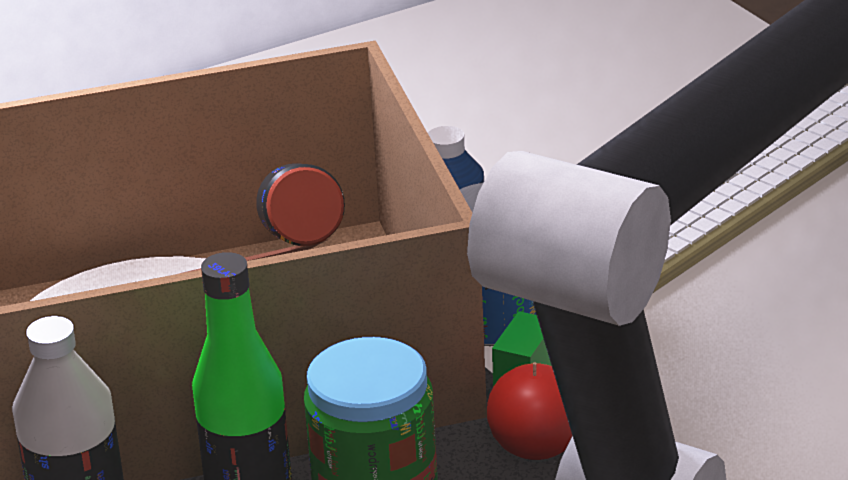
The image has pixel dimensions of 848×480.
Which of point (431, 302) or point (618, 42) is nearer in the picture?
point (431, 302)

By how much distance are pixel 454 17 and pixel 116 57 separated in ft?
1.126

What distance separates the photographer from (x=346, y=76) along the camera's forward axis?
1865 mm

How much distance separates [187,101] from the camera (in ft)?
6.029

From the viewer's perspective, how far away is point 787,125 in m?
1.396

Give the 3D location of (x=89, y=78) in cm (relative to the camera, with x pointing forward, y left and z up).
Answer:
(215.4, 31.5, 15.2)

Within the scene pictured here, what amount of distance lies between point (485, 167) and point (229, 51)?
13.15 inches

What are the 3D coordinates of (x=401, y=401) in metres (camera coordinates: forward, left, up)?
(1.514, 0.015, -0.107)

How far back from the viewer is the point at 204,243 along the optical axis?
1.911 m

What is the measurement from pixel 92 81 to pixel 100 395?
70.0 centimetres

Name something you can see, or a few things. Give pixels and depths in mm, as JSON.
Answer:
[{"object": "bottle", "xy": [237, 384], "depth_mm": 1499}]

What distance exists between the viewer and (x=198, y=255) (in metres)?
1.913

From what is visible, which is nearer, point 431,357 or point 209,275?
point 209,275

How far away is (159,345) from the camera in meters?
1.599

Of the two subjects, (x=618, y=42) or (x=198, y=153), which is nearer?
(x=198, y=153)

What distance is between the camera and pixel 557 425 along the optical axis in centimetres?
162.7

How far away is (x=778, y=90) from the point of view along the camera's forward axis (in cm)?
138.1

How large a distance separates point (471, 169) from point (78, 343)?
39.8 centimetres
